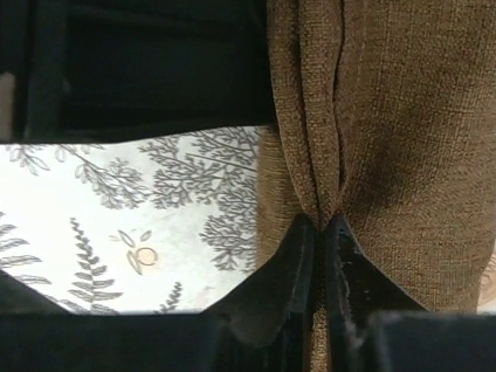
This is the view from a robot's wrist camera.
For the next grasp on the napkin at (406, 53), shift left or shift right?
right
What's the depth of the napkin at (406, 53) in this frame? (in cm)
approximately 13.8 cm
